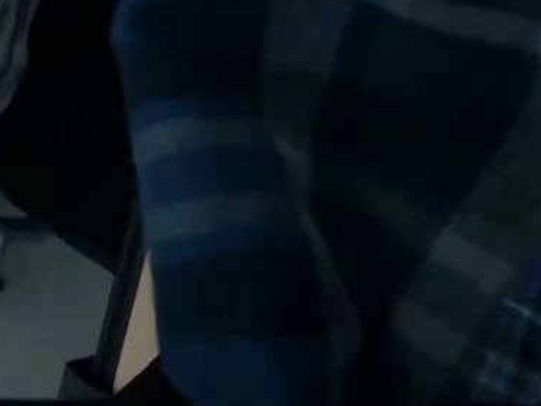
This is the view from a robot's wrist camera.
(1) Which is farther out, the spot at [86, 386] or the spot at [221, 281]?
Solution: the spot at [86, 386]
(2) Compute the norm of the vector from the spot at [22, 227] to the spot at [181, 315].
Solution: around 68.2 centimeters
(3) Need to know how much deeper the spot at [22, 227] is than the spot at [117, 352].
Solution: around 35.7 centimeters
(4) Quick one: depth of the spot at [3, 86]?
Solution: around 62.5 centimeters
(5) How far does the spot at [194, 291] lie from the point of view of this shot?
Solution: around 6.7 centimeters
